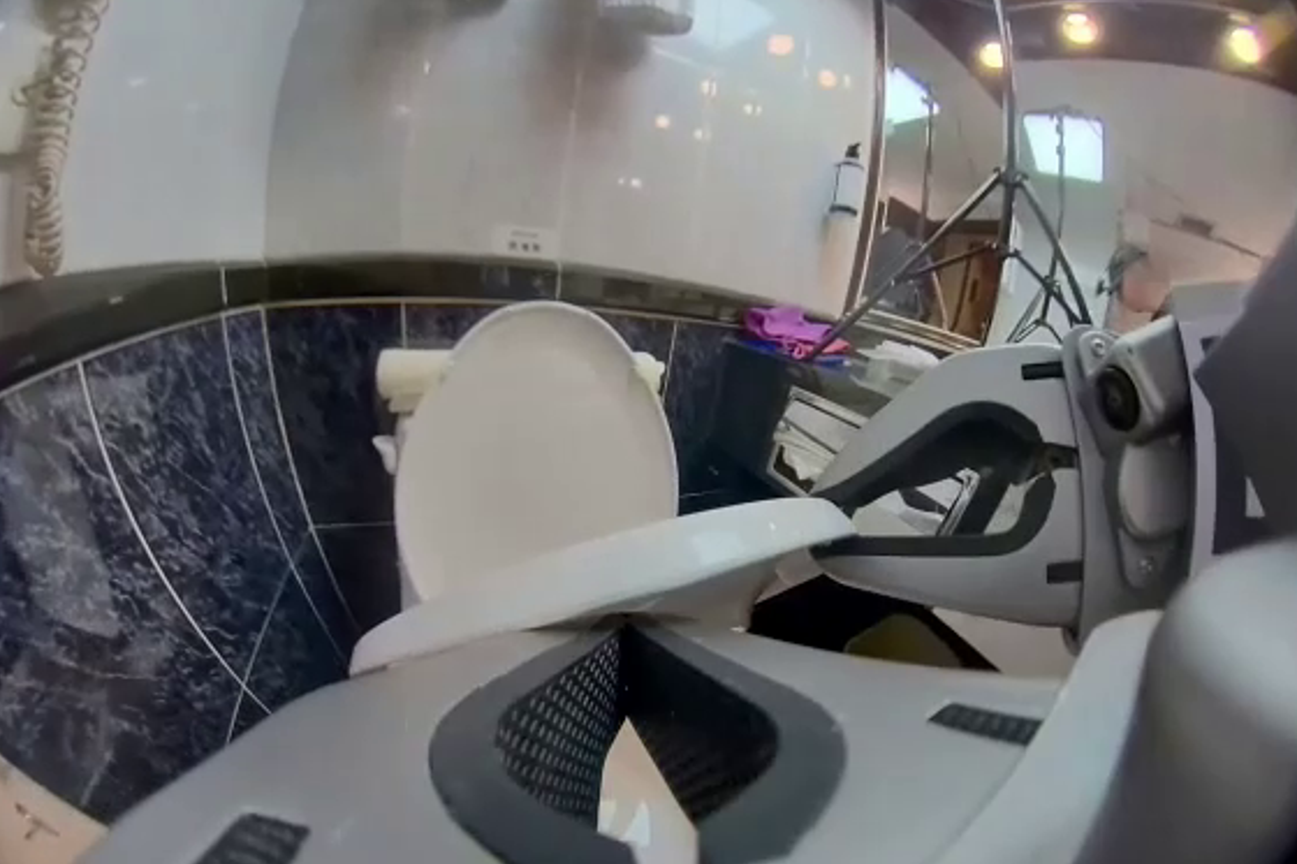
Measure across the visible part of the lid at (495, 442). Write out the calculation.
True size ≈ 31.0 cm
Edge pixels: (396, 476), (651, 391)
Size in pixels = √((651 - 396)² + (476 - 391)²) = 269 px
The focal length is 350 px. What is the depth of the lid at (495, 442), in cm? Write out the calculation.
Depth = focal length × true size / size in pixels = 350 × 31.0 / 269 = 40.3 cm
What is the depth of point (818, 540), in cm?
10.4
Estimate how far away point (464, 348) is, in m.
0.34
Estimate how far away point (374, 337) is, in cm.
46.1
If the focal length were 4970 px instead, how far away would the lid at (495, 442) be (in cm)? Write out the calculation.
Depth = focal length × true size / size in pixels = 4970 × 31.0 / 269 = 572.8 cm
